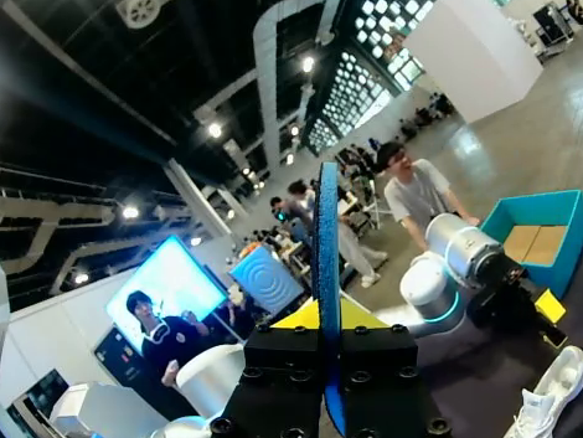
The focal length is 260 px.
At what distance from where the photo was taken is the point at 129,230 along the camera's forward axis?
21.447 feet

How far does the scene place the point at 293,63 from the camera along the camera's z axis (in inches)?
239.26

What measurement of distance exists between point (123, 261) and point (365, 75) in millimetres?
9062

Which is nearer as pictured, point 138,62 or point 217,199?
point 138,62

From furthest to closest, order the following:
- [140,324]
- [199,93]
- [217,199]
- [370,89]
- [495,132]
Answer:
1. [217,199]
2. [370,89]
3. [199,93]
4. [495,132]
5. [140,324]

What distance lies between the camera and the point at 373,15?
526.1 centimetres

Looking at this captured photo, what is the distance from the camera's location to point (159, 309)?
186.9 cm

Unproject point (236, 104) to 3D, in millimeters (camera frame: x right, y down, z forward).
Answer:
(-1522, -2926, 6271)

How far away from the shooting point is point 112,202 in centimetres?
548.7

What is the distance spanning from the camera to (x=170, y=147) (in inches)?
235.54

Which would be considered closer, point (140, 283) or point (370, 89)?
point (140, 283)

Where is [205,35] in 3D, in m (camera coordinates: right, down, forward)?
(-1.808, -3.415, 3.904)

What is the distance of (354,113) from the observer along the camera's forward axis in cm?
717.7

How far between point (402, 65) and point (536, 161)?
5271mm

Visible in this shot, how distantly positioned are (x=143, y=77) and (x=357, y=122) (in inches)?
233.93

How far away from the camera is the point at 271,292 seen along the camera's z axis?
3299mm

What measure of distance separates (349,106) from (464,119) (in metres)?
3.425

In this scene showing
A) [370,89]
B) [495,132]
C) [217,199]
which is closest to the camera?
[495,132]

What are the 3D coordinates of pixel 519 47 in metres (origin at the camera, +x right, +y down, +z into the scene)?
(4.662, -3.653, 2.995)

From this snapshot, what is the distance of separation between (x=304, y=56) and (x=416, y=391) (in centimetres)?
734.6

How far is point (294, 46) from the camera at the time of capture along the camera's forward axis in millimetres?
5548

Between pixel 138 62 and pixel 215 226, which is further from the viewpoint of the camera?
pixel 215 226

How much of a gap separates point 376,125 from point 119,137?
253.76 inches
